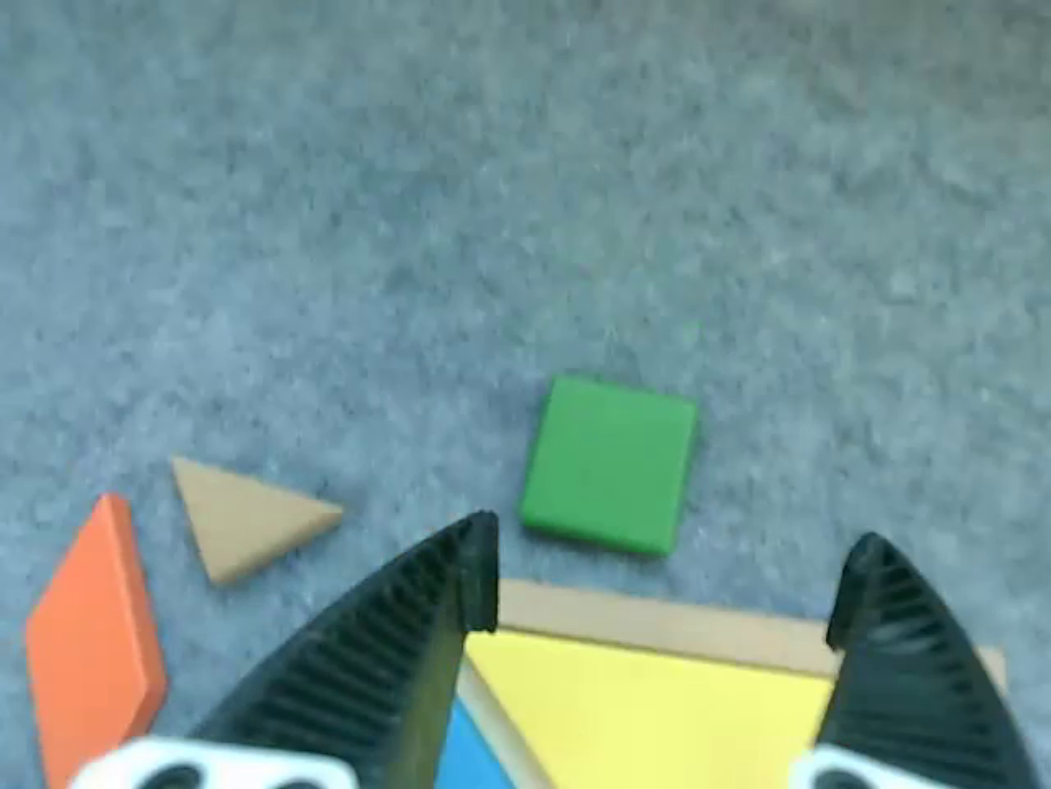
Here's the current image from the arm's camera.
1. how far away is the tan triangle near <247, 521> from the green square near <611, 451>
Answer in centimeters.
8.6
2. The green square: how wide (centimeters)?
3.5
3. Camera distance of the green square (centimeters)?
16.8
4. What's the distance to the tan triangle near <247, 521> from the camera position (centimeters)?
17.3
